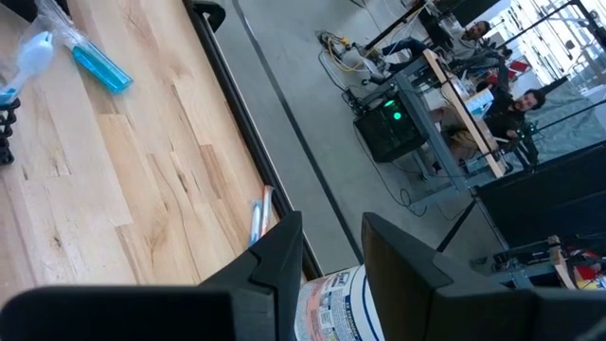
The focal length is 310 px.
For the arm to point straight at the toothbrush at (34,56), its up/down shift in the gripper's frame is 2 inches up.
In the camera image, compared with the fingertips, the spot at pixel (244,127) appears higher.
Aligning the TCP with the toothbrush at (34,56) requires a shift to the left.
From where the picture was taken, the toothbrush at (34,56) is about 8 inches away.
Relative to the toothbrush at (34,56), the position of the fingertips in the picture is lower.
